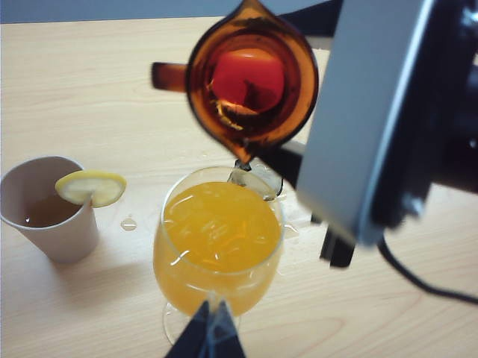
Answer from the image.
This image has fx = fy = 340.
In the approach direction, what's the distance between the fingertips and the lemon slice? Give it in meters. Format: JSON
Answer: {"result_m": 0.177}
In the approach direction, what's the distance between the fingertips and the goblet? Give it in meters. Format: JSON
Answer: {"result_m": 0.078}
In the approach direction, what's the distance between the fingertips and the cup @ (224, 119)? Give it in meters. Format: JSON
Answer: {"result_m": 0.090}
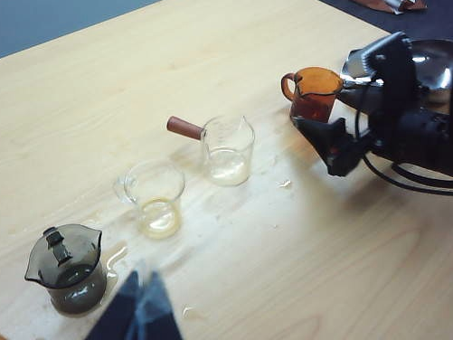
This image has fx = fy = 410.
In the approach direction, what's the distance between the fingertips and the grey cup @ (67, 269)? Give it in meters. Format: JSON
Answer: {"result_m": 0.212}
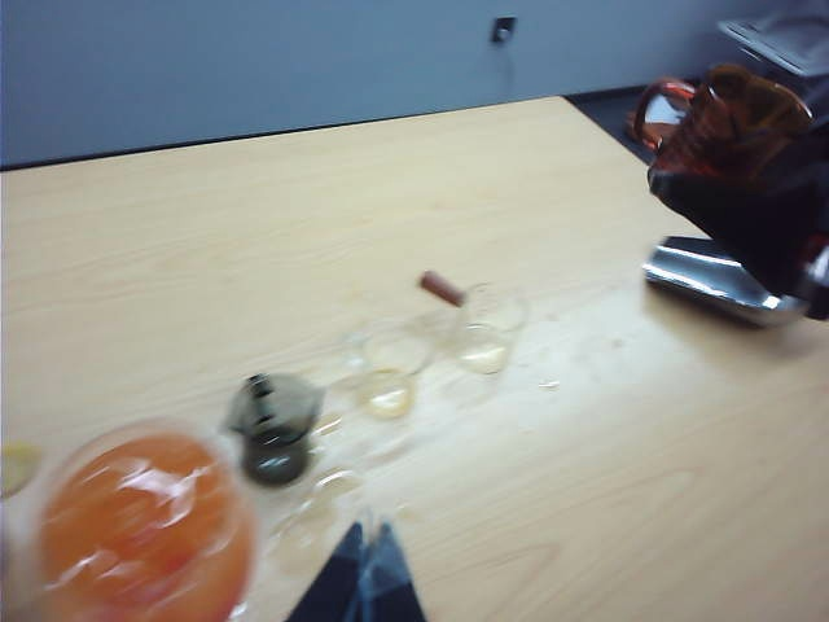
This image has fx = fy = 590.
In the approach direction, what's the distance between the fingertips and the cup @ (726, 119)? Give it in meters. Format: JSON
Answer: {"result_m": 0.225}
